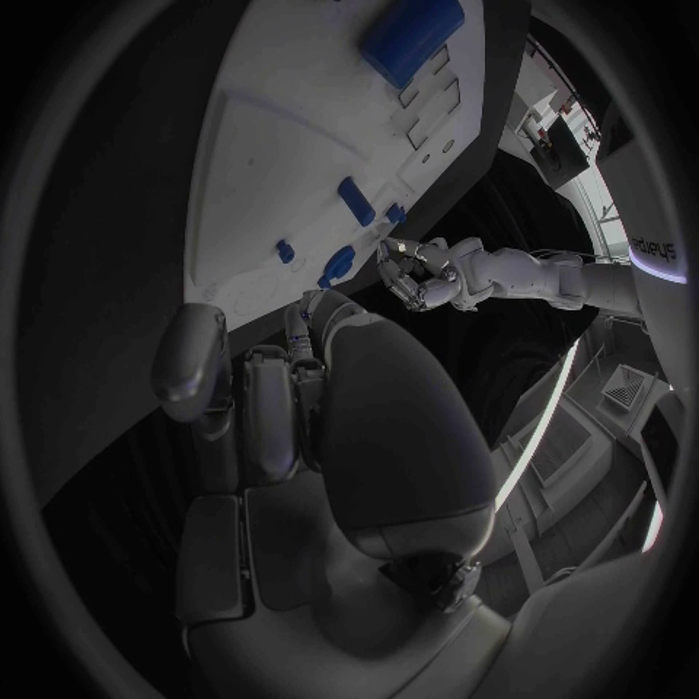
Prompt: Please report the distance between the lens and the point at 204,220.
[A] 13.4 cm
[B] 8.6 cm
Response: B

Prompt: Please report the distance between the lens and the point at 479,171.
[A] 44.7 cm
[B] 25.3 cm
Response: A

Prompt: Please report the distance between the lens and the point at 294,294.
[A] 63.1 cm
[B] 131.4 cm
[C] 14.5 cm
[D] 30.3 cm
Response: D

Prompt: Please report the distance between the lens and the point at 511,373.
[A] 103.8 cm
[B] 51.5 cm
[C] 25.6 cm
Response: A

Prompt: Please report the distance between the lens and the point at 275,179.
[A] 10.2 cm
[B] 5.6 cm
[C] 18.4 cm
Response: A

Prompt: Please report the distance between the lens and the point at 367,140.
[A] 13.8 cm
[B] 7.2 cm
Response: A

